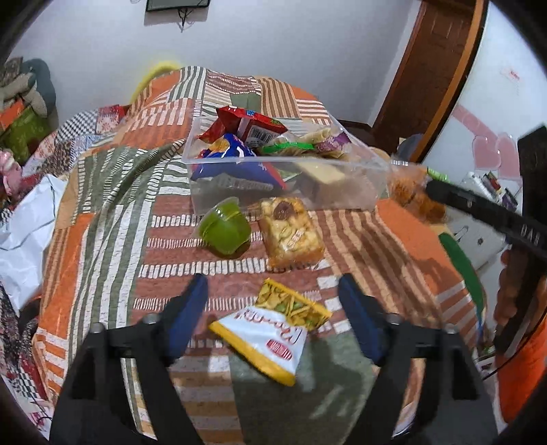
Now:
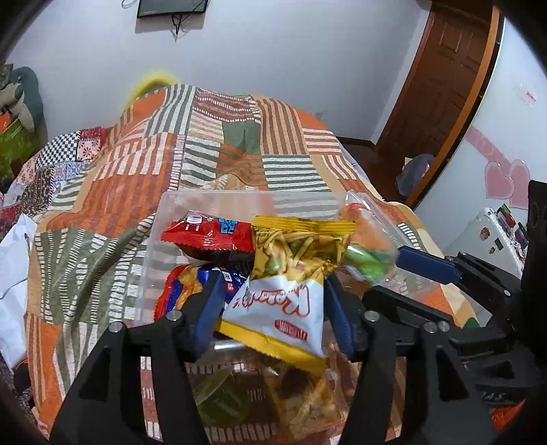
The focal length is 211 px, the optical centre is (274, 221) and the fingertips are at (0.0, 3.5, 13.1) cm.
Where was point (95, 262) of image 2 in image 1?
[140, 161]
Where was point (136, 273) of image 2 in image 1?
[171, 168]
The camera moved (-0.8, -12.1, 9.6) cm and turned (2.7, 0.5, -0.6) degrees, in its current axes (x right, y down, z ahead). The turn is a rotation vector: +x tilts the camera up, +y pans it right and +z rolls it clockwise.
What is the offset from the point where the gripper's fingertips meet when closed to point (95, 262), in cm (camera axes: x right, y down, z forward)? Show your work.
In image 1: (140, 161)
Lens distortion: too large to triangulate
Estimated depth ~ 15.8 cm
Right of the camera ~ -18.7 cm
Down from the camera ~ 4.4 cm
Offset = (right, down, depth) - fingertips = (-18.7, 4.4, 15.8) - (0.0, 3.5, 13.1) = (-18.7, 0.9, 2.7) cm
Between the fingers? no
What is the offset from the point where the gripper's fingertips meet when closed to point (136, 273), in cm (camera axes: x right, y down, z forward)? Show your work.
In image 1: (171, 168)
Lens distortion: too large to triangulate
Estimated depth ~ 18.5 cm
Right of the camera ~ -14.7 cm
Down from the camera ~ 5.6 cm
Offset = (right, down, depth) - fingertips = (-14.7, 5.6, 18.5) - (0.0, 3.5, 13.1) = (-14.7, 2.1, 5.4) cm
Between the fingers? no
